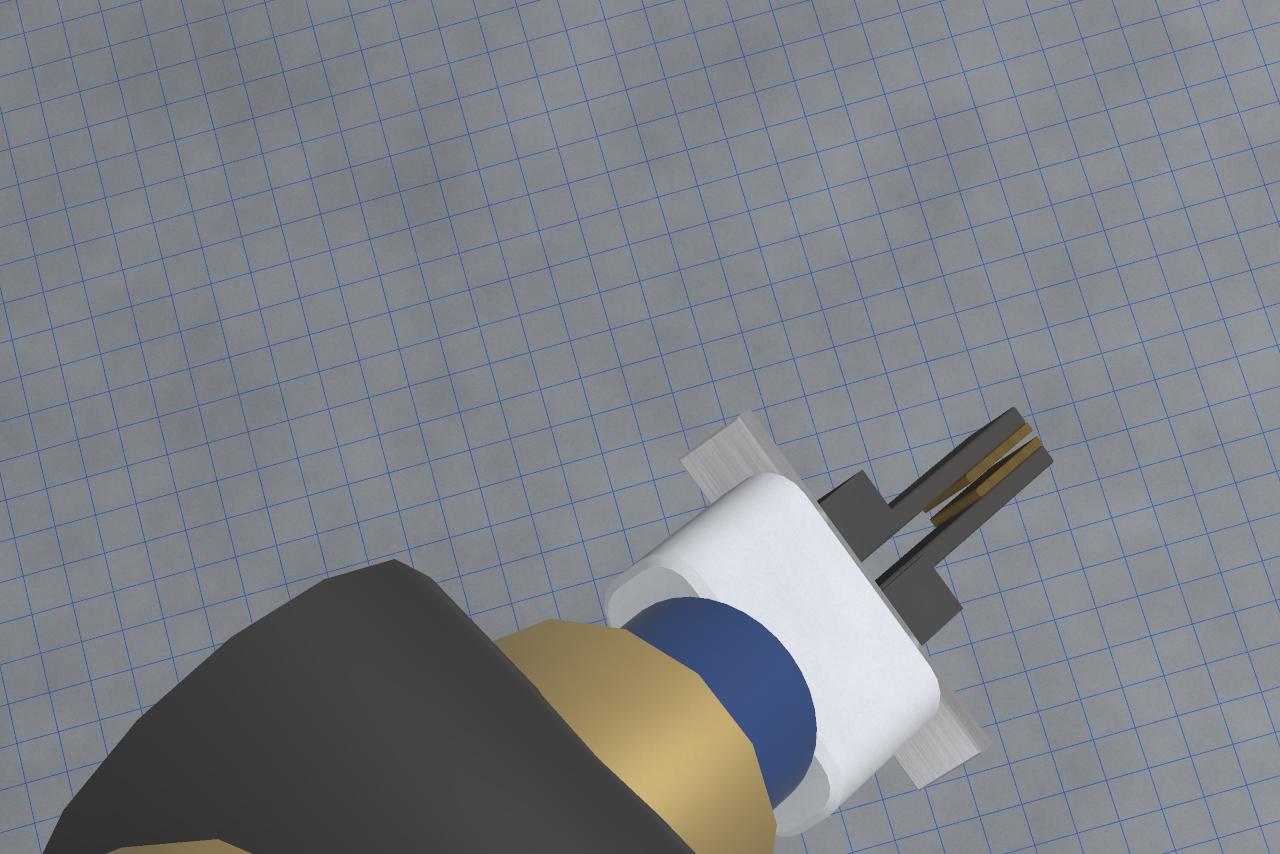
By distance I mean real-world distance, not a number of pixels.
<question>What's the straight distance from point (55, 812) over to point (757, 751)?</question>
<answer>0.56 meters</answer>
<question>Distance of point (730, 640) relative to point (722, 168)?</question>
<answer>0.58 meters</answer>
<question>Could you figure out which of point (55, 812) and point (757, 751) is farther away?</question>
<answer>point (55, 812)</answer>
